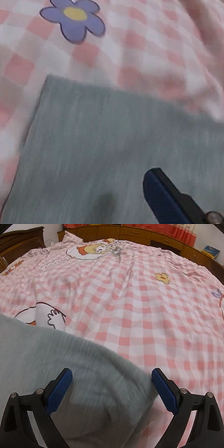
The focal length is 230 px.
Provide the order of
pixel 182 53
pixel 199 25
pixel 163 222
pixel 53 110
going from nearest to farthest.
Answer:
pixel 163 222
pixel 53 110
pixel 182 53
pixel 199 25

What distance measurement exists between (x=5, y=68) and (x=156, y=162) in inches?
4.96

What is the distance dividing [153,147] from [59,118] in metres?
0.07

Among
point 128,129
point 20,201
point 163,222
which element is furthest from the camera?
point 128,129

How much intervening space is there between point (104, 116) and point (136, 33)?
0.259 ft

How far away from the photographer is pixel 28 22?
0.15 m

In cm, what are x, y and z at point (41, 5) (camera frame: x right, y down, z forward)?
(-5.2, -8.5, 15.9)

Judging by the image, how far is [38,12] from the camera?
155mm

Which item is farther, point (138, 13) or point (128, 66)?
point (138, 13)

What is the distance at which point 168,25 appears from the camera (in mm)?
206

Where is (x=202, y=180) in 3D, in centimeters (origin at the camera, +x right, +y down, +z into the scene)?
(7.7, 5.5, 17.2)

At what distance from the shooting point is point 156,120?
6.79 inches

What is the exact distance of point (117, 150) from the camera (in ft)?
0.52

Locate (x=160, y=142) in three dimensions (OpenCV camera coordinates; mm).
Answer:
(38, 23, 171)

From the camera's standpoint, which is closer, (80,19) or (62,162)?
(62,162)

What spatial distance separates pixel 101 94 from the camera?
0.16 meters

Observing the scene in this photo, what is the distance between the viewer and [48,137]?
0.14 m

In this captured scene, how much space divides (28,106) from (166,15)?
16.8cm

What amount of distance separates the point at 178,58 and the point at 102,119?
0.292 ft

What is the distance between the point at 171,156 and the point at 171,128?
0.02 metres

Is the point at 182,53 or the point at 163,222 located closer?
the point at 163,222

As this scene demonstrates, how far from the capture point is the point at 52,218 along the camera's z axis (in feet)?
0.41

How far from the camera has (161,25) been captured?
203 millimetres
